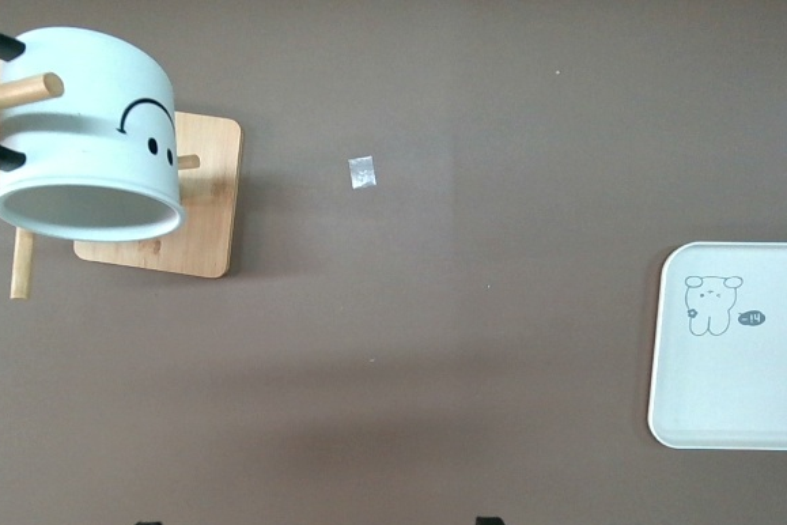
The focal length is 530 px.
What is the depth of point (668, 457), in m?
0.57
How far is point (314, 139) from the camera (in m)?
0.53
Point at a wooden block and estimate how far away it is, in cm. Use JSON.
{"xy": [196, 250], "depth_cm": 53.8}
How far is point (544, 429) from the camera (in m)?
0.57
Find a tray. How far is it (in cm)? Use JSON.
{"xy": [719, 384], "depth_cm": 55.8}
